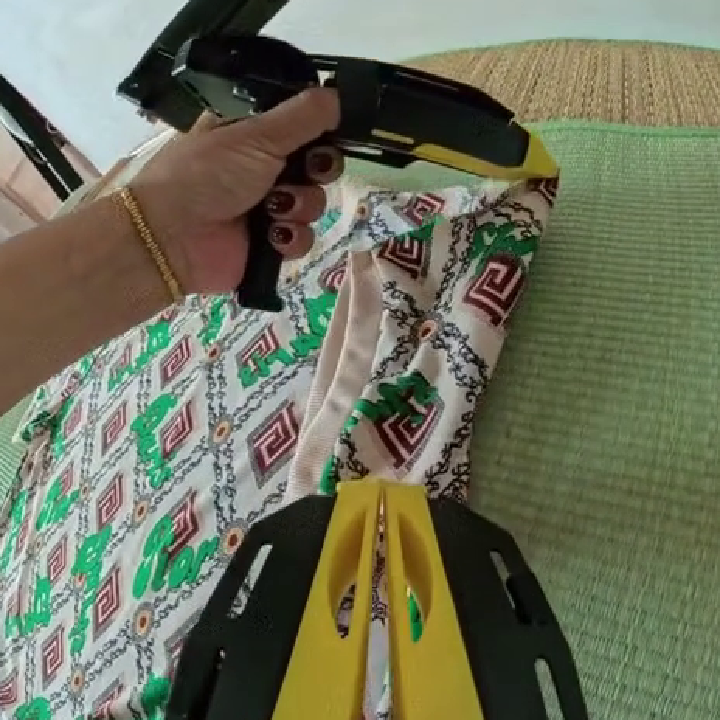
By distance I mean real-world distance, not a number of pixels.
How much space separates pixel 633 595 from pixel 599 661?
0.029m

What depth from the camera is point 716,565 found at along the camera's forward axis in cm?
11.8

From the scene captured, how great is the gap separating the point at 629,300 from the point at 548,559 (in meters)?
0.144

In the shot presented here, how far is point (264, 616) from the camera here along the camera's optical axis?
68 mm

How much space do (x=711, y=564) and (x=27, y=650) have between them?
19.14 inches

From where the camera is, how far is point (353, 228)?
0.357 m

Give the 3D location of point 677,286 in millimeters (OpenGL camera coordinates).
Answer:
(166, 51, -201)

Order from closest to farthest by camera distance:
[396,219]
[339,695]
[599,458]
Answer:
[339,695] < [599,458] < [396,219]

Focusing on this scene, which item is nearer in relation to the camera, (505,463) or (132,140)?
(505,463)

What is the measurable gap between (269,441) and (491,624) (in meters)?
0.210

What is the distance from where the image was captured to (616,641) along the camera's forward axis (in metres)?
0.119

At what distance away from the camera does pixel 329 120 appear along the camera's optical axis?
17.8 centimetres

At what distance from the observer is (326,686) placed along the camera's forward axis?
5.5 cm

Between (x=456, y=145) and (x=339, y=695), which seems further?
(x=456, y=145)

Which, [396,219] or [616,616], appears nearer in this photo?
[616,616]

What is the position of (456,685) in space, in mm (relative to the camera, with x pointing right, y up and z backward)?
(16, -51, -55)

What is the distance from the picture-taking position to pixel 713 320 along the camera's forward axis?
18.0 cm

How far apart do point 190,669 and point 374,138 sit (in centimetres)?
20.3

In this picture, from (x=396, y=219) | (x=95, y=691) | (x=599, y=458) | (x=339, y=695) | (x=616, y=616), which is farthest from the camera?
(x=396, y=219)

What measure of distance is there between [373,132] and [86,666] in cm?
36.2

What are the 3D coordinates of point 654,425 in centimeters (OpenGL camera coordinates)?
(12.8, -2.1, -16.4)

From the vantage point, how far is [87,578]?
0.896 feet

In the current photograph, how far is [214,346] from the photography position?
35.4 centimetres
